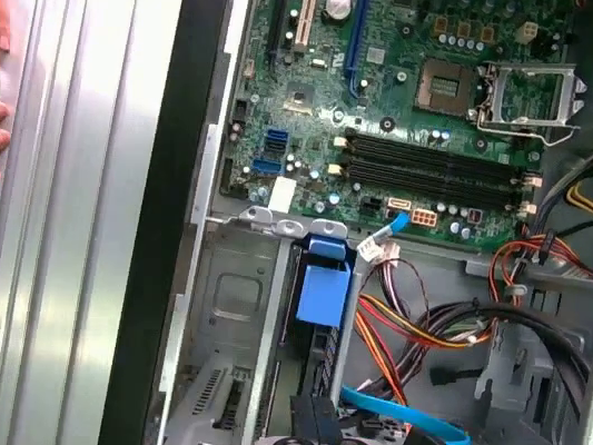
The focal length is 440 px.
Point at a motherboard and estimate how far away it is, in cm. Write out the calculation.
Position in the image: (398, 92)
Edges: (244, 59), (568, 120)
Size in pixels = √((568 − 244)² + (120 − 59)²) = 330 px
Actual size ≈ 24.5 cm
Distance = focal length × actual size / size in pixels = 440 × 24.5 / 330 = 32.7 cm
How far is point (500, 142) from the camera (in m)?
0.344
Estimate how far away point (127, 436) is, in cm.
18.9
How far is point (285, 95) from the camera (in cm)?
34.1
